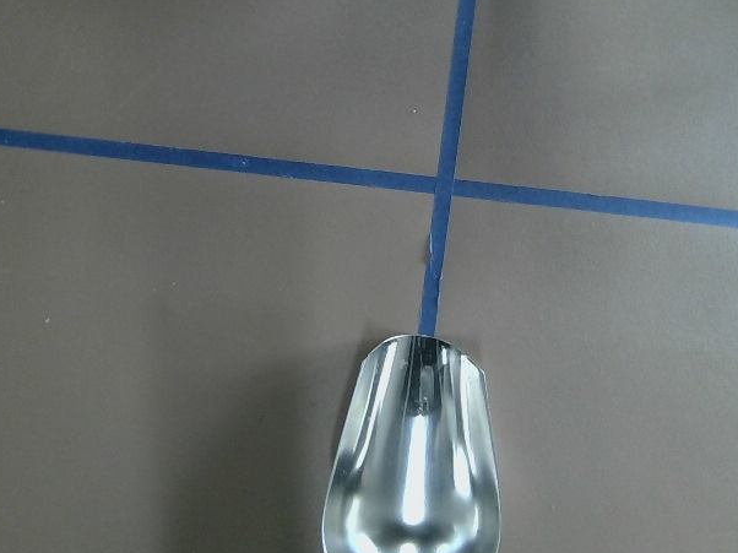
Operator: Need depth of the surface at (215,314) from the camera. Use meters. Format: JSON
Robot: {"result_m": 0.339}
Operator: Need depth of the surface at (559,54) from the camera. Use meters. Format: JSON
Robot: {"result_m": 0.328}
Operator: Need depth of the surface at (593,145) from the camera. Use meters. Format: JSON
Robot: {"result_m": 0.331}
